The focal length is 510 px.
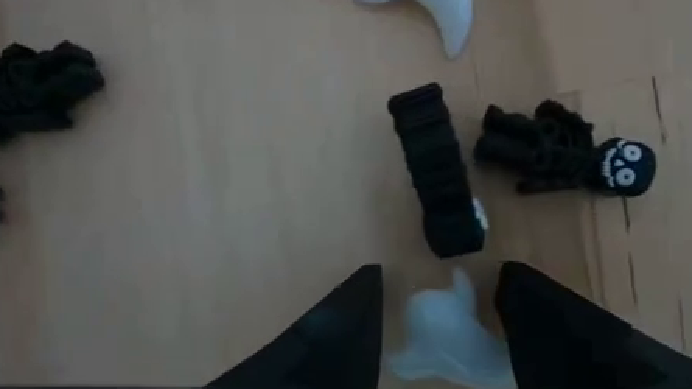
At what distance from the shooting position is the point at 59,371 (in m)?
0.123

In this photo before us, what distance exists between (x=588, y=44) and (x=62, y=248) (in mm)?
127

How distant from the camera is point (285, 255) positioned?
114 millimetres

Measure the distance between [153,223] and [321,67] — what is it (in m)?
0.052

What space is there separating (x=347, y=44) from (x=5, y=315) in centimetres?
10.2

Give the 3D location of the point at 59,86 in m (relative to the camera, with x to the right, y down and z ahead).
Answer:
(-0.062, -0.024, 0.116)

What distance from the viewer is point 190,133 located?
11.9 cm

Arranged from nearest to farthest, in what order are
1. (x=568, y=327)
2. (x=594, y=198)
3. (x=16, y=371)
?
(x=568, y=327) → (x=594, y=198) → (x=16, y=371)

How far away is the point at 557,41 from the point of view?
0.347 ft

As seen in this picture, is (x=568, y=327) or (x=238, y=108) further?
(x=238, y=108)

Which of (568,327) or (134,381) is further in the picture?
(134,381)

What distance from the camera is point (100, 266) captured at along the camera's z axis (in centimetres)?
12.2

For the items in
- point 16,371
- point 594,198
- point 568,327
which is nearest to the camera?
point 568,327

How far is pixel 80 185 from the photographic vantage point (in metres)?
0.123

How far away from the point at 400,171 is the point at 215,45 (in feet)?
0.169

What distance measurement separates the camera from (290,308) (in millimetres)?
114

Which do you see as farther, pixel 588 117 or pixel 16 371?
pixel 16 371

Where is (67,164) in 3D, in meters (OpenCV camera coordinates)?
(-0.064, -0.007, 0.124)

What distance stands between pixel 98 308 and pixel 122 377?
1.7 centimetres

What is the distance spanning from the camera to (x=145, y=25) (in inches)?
4.80

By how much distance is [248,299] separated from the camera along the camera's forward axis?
0.379ft

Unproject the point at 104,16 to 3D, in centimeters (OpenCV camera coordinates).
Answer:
(-5.6, -4.2, 12.4)
